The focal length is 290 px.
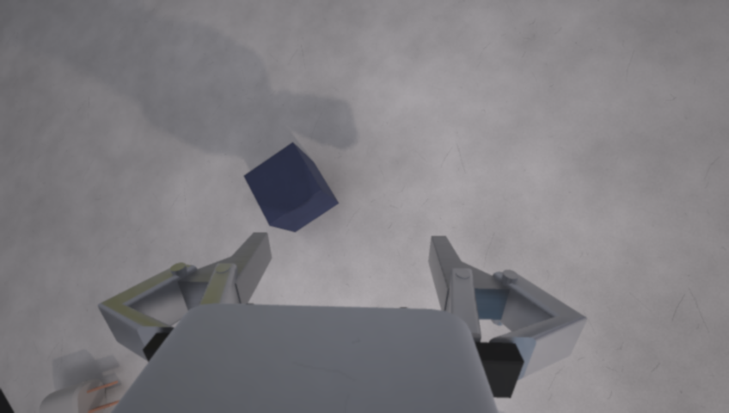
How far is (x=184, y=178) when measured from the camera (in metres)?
0.238

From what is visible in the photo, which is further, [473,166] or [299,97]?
[299,97]

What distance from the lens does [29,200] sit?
10.44 inches

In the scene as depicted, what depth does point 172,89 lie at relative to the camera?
0.258 m

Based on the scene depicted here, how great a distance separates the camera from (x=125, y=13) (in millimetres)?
289

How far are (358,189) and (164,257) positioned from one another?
161 mm

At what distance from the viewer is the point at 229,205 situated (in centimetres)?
22.5

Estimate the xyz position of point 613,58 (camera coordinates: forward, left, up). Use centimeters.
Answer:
(19.1, -16.3, 9.7)

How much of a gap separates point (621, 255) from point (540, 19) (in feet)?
0.546

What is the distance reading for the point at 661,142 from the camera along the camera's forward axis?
0.176 m

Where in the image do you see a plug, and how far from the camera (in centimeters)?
(78,398), 19.7 centimeters

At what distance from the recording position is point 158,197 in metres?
0.239

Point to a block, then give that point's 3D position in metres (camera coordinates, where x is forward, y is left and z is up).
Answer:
(290, 189), at (0.175, 0.045, 0.010)

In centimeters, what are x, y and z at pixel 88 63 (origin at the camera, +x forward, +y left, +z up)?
(28.5, 26.9, 14.0)

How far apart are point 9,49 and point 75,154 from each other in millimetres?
174

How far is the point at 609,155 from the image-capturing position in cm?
18.0

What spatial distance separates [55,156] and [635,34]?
1.557ft

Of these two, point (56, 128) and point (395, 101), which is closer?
point (395, 101)

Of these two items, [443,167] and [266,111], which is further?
[266,111]
